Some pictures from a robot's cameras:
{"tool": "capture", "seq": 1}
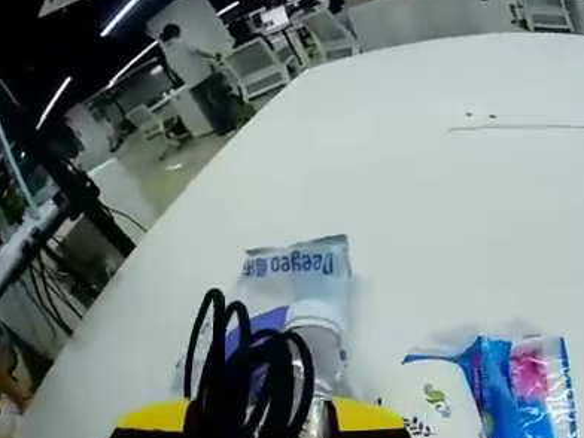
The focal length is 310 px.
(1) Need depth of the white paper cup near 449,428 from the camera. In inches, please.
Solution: 3.2
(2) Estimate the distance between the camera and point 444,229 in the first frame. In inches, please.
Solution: 9.2
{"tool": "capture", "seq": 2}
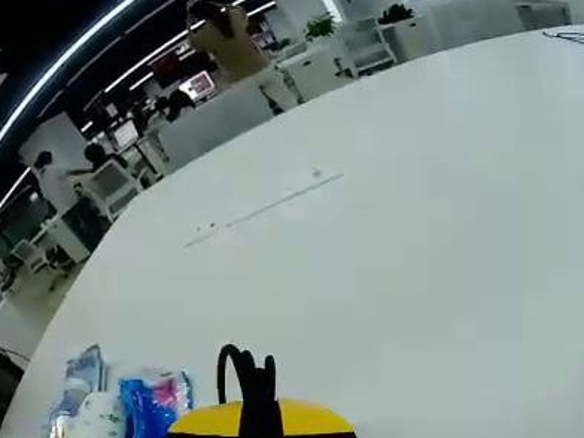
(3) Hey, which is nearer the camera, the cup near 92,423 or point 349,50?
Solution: cup near 92,423
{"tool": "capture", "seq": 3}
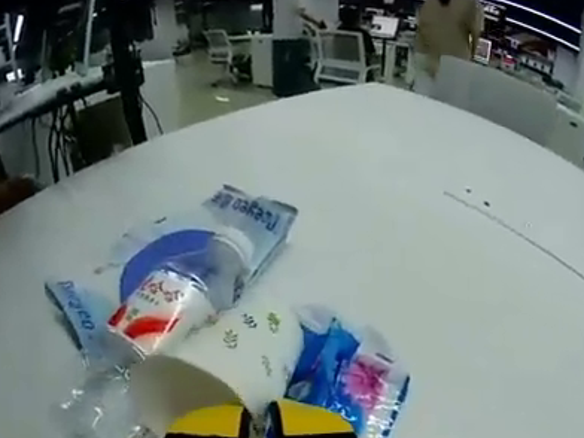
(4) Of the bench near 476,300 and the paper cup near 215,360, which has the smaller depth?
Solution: paper cup
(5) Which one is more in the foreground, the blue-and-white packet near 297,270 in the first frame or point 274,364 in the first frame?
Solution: point 274,364 in the first frame
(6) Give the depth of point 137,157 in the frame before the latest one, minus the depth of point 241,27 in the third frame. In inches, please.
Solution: -50.1
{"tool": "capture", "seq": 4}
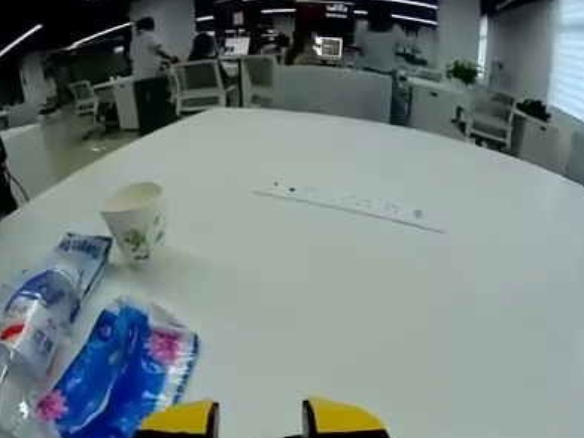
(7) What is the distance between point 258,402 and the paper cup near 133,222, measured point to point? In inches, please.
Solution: 8.2
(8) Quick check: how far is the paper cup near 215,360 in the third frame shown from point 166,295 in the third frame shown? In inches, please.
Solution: 2.7
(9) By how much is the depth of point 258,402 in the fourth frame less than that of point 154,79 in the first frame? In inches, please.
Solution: 174.1
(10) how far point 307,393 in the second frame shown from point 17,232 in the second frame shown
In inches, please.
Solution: 225.8
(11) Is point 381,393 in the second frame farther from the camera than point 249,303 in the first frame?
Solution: No.
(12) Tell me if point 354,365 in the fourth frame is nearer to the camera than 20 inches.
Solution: Yes.
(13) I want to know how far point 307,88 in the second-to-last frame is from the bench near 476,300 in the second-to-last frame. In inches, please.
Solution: 138.5
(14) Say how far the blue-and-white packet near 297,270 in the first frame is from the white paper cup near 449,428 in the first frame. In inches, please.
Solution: 6.7
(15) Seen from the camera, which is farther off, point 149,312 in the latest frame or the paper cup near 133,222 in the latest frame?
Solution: paper cup near 133,222 in the latest frame
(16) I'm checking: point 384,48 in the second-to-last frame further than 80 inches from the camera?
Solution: Yes.
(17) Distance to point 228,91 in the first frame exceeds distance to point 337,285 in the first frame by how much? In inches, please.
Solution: 123.1
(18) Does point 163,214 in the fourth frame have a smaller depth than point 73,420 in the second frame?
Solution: No.
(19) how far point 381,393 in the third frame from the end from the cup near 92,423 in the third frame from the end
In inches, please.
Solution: 9.3
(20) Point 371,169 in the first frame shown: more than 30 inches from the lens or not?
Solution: No.
